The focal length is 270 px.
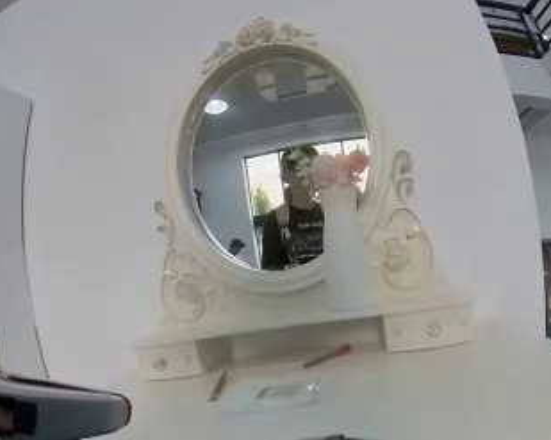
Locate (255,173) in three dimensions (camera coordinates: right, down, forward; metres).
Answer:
(-0.048, -0.112, 0.698)

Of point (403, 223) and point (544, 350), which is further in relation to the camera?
point (403, 223)

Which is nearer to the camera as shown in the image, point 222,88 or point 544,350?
point 544,350

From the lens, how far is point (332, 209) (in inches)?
19.88

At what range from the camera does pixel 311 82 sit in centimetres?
70.4

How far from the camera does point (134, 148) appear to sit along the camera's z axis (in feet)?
2.547

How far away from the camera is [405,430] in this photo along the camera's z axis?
18.2 cm

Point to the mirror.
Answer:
(254, 195)

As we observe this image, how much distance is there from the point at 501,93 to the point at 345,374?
0.799 m

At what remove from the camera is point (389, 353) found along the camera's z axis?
1.319ft

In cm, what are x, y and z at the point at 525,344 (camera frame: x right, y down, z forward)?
(39.9, 17.7, 27.9)

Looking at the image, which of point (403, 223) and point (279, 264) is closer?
point (403, 223)

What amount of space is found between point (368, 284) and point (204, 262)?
15.12 inches

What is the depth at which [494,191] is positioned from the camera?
518 mm

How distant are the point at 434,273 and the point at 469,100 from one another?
18.01 inches

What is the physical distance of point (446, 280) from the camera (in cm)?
49.5

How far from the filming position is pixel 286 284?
1.904 feet

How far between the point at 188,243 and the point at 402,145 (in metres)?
0.539
